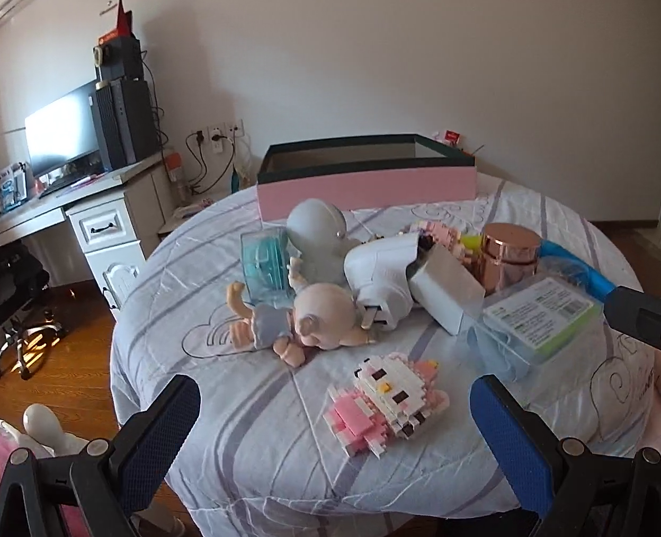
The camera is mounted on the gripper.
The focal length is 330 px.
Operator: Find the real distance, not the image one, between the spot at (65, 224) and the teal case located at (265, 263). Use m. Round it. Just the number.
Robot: 2.09
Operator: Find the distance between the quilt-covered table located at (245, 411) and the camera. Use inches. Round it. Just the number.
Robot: 6
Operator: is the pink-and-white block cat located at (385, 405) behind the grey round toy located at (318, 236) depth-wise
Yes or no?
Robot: no
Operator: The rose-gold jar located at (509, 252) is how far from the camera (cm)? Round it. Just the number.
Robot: 19
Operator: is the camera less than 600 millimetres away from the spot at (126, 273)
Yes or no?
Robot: no
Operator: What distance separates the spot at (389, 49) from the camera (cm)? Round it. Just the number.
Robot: 130
